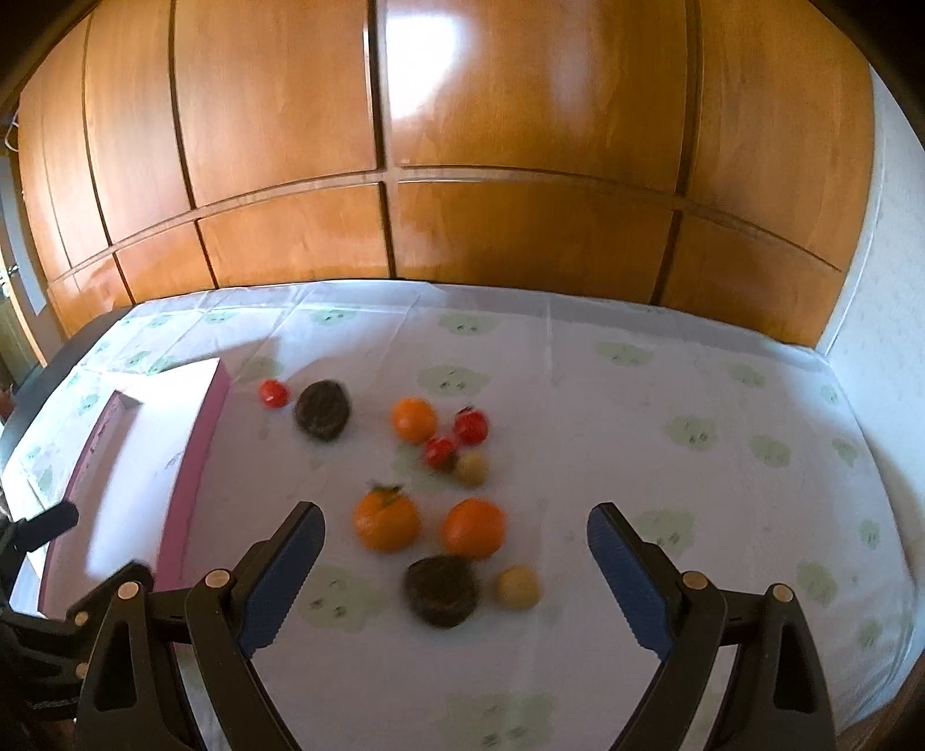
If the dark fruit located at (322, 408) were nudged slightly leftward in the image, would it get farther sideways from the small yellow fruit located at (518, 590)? yes
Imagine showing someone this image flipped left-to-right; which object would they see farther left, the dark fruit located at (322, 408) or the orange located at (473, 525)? the orange
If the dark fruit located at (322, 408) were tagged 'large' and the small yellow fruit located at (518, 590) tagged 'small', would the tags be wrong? no
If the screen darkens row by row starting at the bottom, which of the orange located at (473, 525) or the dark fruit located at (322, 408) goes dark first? the orange
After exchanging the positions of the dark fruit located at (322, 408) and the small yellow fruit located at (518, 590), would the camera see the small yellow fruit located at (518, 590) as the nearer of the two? no
